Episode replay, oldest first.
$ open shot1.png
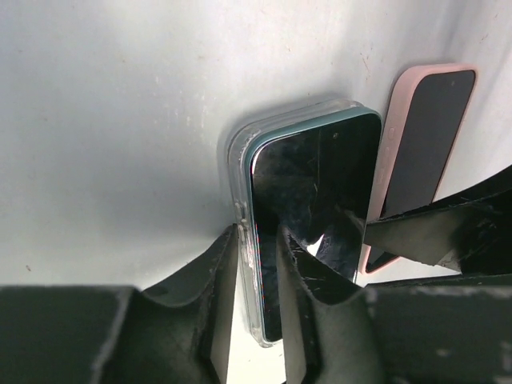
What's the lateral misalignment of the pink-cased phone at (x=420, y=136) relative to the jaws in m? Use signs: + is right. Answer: 0.102
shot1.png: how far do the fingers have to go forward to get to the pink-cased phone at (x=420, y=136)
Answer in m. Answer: 0.068
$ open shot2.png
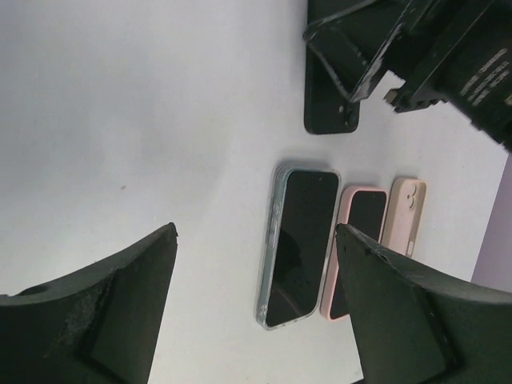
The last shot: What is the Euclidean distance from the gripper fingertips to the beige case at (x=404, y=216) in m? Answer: 0.337
